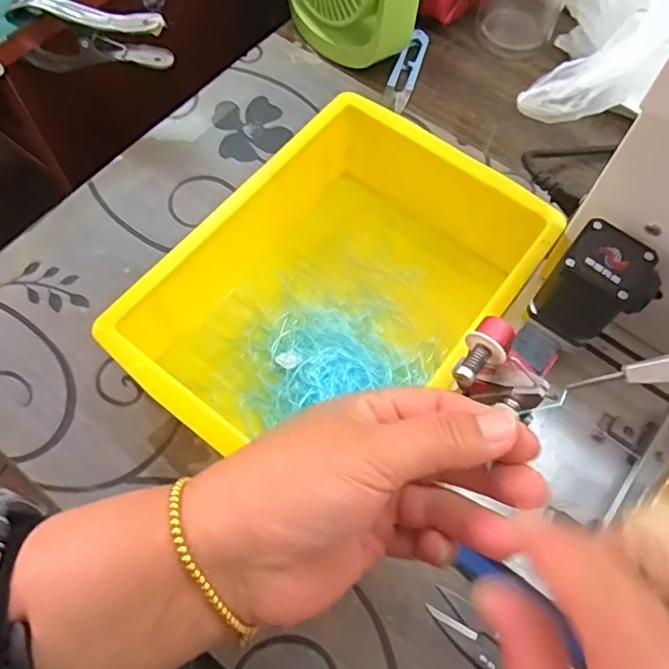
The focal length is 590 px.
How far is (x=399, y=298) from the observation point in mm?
426

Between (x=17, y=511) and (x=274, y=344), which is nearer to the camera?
(x=17, y=511)

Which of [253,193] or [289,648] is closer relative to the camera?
[289,648]

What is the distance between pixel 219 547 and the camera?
0.683 ft

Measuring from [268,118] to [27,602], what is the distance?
0.399 metres

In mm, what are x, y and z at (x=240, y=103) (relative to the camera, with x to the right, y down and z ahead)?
(-80, -197, 499)

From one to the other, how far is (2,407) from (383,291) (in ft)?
0.882

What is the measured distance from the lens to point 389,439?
0.733 ft

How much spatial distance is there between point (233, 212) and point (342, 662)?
27.1 centimetres

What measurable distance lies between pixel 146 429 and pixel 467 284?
0.243 meters

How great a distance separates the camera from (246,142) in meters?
0.486

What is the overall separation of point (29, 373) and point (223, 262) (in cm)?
15.2

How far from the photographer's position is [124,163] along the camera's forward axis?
1.554ft

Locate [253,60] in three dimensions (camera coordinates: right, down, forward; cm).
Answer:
(-7.3, -24.6, 52.5)

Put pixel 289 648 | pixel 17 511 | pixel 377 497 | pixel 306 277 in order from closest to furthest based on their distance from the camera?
pixel 377 497, pixel 17 511, pixel 289 648, pixel 306 277

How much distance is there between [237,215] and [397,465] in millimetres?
222

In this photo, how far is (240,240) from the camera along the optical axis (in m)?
0.397

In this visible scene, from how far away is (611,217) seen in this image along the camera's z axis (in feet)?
1.087

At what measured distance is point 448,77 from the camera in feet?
1.729

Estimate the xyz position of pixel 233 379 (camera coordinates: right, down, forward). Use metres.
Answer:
(-0.068, 0.030, 0.402)

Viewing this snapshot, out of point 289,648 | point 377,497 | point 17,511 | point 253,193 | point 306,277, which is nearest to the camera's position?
point 377,497

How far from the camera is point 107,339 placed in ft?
1.089
